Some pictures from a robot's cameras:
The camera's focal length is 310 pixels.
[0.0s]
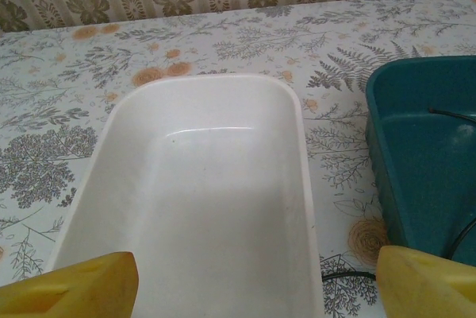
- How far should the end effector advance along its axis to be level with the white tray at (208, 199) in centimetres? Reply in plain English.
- Still 16.1 cm.
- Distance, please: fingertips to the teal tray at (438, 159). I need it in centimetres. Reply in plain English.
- 25.6 cm away.
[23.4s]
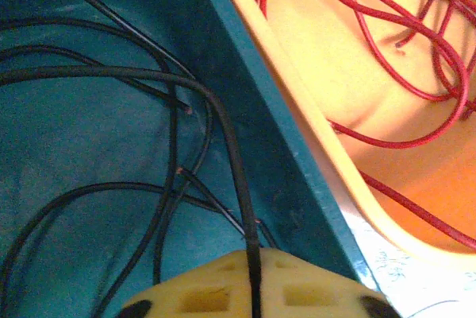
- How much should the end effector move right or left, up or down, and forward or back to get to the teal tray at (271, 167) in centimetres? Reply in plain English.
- It's 0.6 cm right, 1.7 cm up and 3.0 cm forward.
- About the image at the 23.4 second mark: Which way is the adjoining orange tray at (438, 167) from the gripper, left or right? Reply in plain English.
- For the adjoining orange tray at (438, 167), it's right.
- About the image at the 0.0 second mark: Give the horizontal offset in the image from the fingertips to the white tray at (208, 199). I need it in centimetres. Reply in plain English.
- Around 4.0 cm left.
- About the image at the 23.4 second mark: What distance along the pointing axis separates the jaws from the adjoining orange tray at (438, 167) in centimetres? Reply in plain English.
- 7.6 cm from the fingertips.
